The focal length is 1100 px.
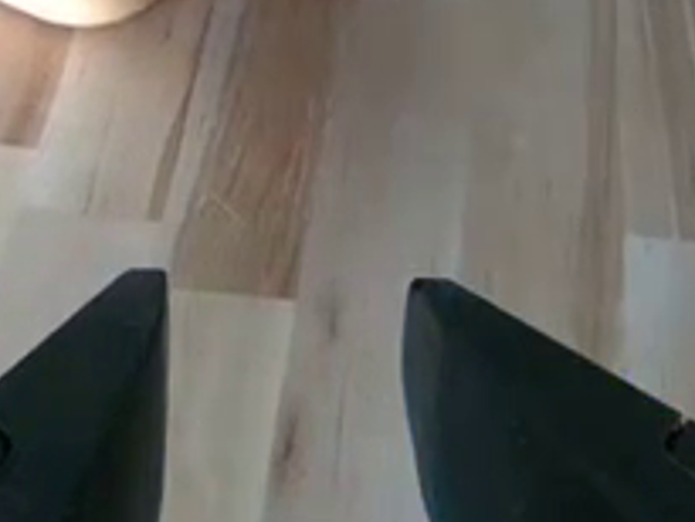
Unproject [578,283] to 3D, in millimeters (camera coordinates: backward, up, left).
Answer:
(-314, -5, -62)

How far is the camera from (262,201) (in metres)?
0.33

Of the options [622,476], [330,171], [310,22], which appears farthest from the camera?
[310,22]

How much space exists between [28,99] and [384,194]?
0.12 metres

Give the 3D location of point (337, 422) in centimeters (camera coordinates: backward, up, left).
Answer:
(-29.6, -4.1, 0.4)

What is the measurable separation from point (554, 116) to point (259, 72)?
0.09m

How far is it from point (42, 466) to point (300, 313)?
245 millimetres

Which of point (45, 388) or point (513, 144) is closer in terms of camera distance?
point (45, 388)

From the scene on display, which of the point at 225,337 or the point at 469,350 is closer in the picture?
the point at 469,350

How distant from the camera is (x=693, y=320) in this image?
30.8 cm

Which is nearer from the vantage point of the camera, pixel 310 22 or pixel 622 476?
pixel 622 476

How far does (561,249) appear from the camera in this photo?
32.0cm

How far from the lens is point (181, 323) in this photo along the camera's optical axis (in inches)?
12.25

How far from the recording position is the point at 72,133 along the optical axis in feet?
1.13

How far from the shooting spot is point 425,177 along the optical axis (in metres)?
0.33

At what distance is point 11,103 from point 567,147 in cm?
17.8

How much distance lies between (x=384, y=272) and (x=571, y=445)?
24.4cm

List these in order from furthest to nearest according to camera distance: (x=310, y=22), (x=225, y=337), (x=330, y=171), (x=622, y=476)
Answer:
(x=310, y=22) > (x=330, y=171) > (x=225, y=337) > (x=622, y=476)

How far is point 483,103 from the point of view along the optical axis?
34.7cm

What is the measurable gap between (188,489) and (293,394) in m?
0.04

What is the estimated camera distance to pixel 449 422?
9.4 centimetres

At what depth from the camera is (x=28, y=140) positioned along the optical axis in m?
0.35

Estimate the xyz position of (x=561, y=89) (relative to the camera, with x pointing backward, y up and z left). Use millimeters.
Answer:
(-348, 54, -65)
